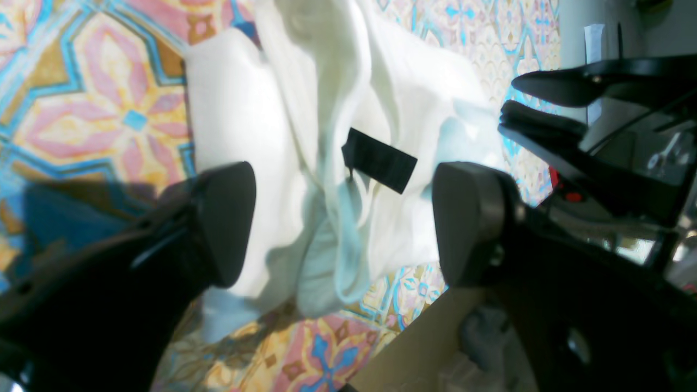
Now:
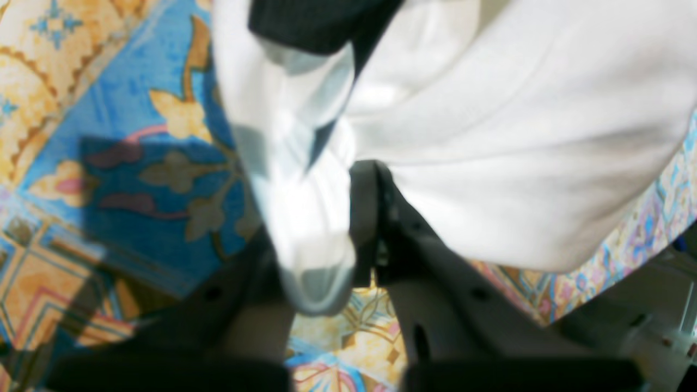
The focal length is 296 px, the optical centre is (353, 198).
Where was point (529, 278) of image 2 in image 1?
[370, 304]
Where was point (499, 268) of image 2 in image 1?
[332, 305]
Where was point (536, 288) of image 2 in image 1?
[380, 308]
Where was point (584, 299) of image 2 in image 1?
[429, 301]
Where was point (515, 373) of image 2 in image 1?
on the gripper
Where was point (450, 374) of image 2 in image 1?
on the gripper
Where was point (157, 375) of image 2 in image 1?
on the gripper
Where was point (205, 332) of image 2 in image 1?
on the gripper
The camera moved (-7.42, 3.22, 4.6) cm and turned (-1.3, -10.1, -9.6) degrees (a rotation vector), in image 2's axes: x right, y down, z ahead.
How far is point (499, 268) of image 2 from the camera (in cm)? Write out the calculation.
Match in image 1: (332, 305)
Lens distortion: small
With the camera's turn undone = (332, 305) rotated by (1.3, 10.1, 9.6) degrees = (367, 297)
Parallax in x = 367 - 499 = -132 px
Pixels from centre = 367 - 353 = 14 px
Depth = (focal length * move right - pixels from centre * move ahead) / parallax = (296 * (-7.42) - 14 * 4.6) / (-132) = (-2196.32 - 64.4) / (-132) = -2260.72 / (-132) = 17.1 cm
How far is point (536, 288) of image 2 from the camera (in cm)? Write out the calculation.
Match in image 1: (380, 308)
Lens distortion: small
With the camera's turn undone = (380, 308) rotated by (1.3, 10.1, 9.6) degrees = (414, 311)
Parallax in x = 414 - 536 = -122 px
Pixels from centre = 414 - 353 = 61 px
Depth = (focal length * move right - pixels from centre * move ahead) / parallax = (296 * (-7.42) - 61 * 4.6) / (-122) = (-2196.32 - 280.6) / (-122) = -2476.92 / (-122) = 20.3 cm
